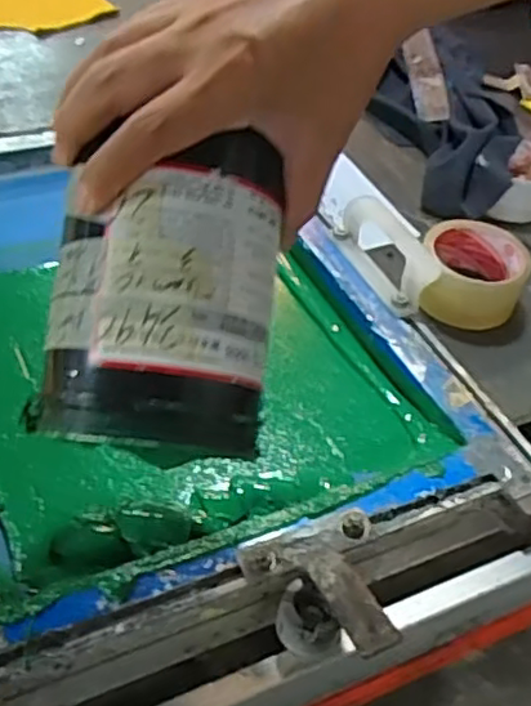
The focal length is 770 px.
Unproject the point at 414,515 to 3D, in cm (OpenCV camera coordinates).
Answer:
(9.3, 10.2, 47.6)

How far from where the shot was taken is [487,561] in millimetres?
488

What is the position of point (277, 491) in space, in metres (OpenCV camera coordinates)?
(0.008, 0.091, 0.500)

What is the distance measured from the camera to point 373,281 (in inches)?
25.05

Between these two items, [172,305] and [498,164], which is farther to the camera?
[498,164]

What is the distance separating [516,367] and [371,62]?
37.5 centimetres

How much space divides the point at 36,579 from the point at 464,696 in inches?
43.98

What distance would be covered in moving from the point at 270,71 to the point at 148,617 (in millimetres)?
282

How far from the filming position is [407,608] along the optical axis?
0.45 m

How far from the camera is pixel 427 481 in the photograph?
0.49m

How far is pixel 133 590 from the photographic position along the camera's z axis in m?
0.42

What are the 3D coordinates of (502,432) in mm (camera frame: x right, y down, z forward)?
(164, 55, 530)

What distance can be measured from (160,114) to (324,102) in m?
0.08

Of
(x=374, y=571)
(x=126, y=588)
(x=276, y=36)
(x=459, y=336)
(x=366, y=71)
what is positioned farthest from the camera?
(x=459, y=336)

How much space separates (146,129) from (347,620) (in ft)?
0.86

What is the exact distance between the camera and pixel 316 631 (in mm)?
415

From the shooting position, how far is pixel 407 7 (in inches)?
13.30

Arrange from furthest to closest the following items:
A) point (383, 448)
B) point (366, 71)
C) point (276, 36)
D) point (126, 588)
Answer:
point (383, 448) > point (126, 588) > point (366, 71) > point (276, 36)

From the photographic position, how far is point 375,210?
661mm

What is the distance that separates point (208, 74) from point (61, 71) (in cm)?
68.3

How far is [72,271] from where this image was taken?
0.34 metres

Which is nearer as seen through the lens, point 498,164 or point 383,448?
point 383,448

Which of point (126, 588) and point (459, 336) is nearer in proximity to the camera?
point (126, 588)
